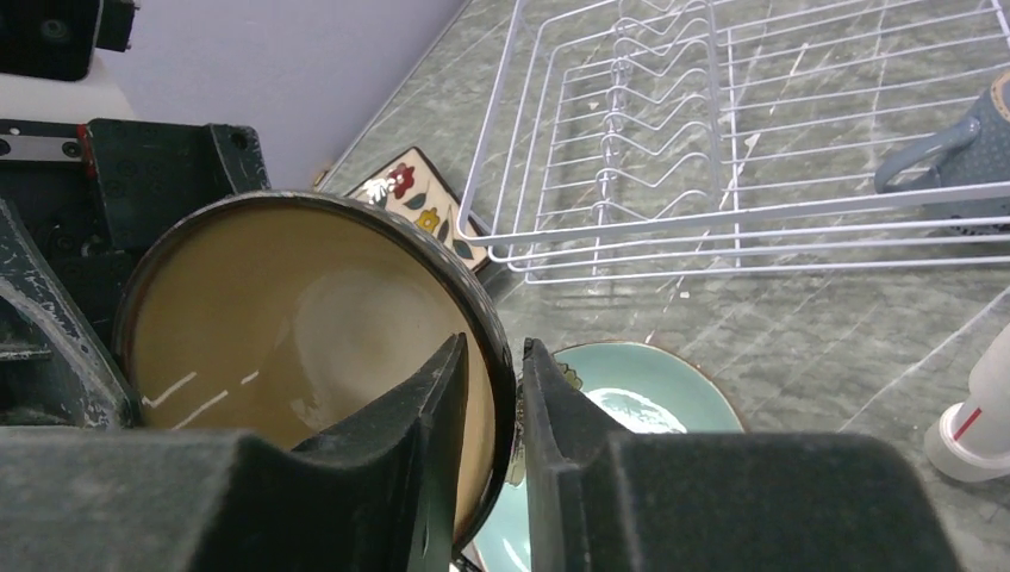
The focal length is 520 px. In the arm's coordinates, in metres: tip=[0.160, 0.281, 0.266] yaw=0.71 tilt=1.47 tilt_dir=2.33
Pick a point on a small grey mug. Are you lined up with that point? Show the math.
Small grey mug: pixel (970, 148)
Spot straight below the gripper: (494, 348)
Error right in the image ≈ 0.207 m
Error up in the image ≈ 0.157 m
Image right, in the arm's axes = (cos(yaw), sin(yaw)) = (cos(0.71), sin(0.71)) = (0.758, 0.652)
Image up, in the arm's axes = (-sin(yaw), cos(yaw)) = (-0.652, 0.758)
Move = error right × image right + error up × image up = 0.207 × (0.758, 0.652) + 0.157 × (-0.652, 0.758) = (0.055, 0.254) m
Goal = tip + move = (0.160, 0.281) + (0.055, 0.254) = (0.215, 0.535) m
Length of the move = √(0.055² + 0.254²) = 0.260 m
Lined up (within 0.02 m)? 0.260 ≥ 0.02, so no
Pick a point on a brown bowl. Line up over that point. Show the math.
Brown bowl: pixel (299, 297)
Spot straight below the gripper: (494, 348)
Error right in the image ≈ -0.050 m
Error up in the image ≈ 0.014 m
Image right, in the arm's axes = (cos(yaw), sin(yaw)) = (cos(0.71), sin(0.71)) = (0.758, 0.652)
Image up, in the arm's axes = (-sin(yaw), cos(yaw)) = (-0.652, 0.758)
Move = error right × image right + error up × image up = -0.050 × (0.758, 0.652) + 0.014 × (-0.652, 0.758) = (-0.047, -0.022) m
Goal = tip + move = (0.160, 0.281) + (-0.047, -0.022) = (0.113, 0.259) m
Length of the move = √((-0.047)² + (-0.022)²) = 0.052 m
Lined up to begin with (within 0.02 m)? 0.052 ≥ 0.02, so no
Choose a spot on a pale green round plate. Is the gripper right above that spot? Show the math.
Pale green round plate: pixel (654, 392)
Spot straight below the gripper: (494, 348)
Error right in the image ≈ 0.000 m
Error up in the image ≈ 0.075 m (measured parallel to the ground, though from here the point appears below the landing spot)
Image right, in the arm's axes = (cos(yaw), sin(yaw)) = (cos(0.71), sin(0.71)) = (0.758, 0.652)
Image up, in the arm's axes = (-sin(yaw), cos(yaw)) = (-0.652, 0.758)
Move = error right × image right + error up × image up = 0.000 × (0.758, 0.652) + 0.075 × (-0.652, 0.758) = (-0.049, 0.057) m
Goal = tip + move = (0.160, 0.281) + (-0.049, 0.057) = (0.111, 0.338) m
Length of the move = √((-0.049)² + 0.057²) = 0.075 m
Lined up (within 0.02 m)? 0.075 ≥ 0.02, so no
